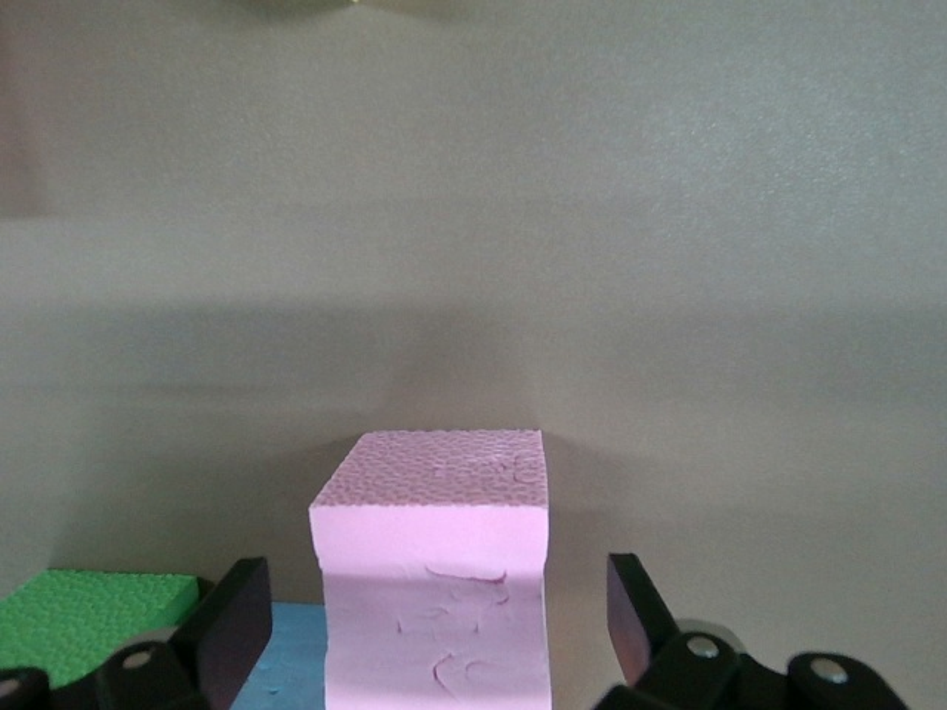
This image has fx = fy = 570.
To set a cup at the far right of the pair in the image, next to which object should it go, the blue block near <283, 658> or the pale pink block near <437, 579>?
Answer: the pale pink block
Which direction word would guide someone correctly about where the blue block near <283, 658> is relative to the pale pink block near <437, 579>, right or left?
Answer: left
Which direction, right or left, do you sweep the green block near <89, 614> to get it farther from the gripper, as the camera sees it?
Answer: left
